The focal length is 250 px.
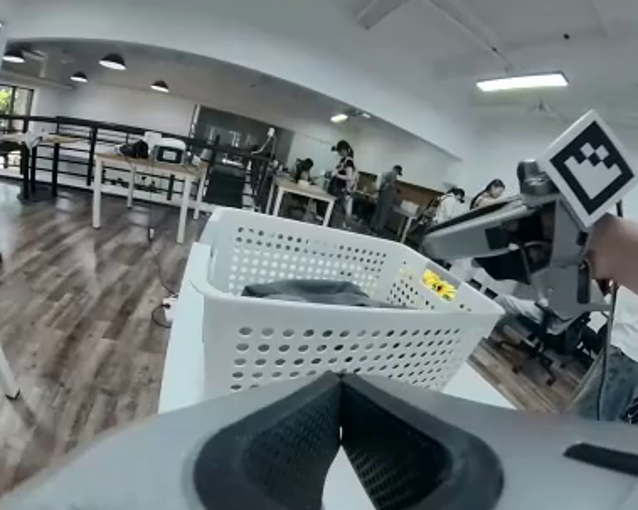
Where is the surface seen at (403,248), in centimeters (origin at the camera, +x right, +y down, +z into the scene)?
(16.1, -1.3, 46.9)

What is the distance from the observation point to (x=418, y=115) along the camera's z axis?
3762mm

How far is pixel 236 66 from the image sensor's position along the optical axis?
9.814 ft

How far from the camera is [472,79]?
320.4 centimetres

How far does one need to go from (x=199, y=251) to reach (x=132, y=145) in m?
2.603

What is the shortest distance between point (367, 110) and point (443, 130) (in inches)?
59.29

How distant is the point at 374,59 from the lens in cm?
328.9

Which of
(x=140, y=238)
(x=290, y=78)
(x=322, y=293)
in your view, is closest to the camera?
(x=322, y=293)

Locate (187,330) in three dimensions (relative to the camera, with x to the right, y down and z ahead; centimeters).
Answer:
(-21.8, 12.5, 39.0)

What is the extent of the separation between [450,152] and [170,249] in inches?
181.72

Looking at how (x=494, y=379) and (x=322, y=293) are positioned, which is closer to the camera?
(x=322, y=293)

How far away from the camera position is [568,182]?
131mm

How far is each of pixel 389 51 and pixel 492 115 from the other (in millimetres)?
2215

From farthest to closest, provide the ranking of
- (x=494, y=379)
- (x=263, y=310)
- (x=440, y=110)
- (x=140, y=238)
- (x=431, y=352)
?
(x=440, y=110), (x=140, y=238), (x=494, y=379), (x=431, y=352), (x=263, y=310)

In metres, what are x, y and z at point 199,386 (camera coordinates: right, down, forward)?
(-0.160, 0.174, 0.302)

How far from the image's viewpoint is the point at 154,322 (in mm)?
1349

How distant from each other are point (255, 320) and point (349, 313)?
0.068 metres

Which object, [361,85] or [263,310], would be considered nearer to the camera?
[263,310]

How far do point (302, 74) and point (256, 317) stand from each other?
401.1 centimetres

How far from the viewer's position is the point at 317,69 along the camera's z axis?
3.195 m

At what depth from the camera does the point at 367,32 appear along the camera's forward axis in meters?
3.084

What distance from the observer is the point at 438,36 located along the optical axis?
2.648 metres

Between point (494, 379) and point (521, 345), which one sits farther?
point (521, 345)
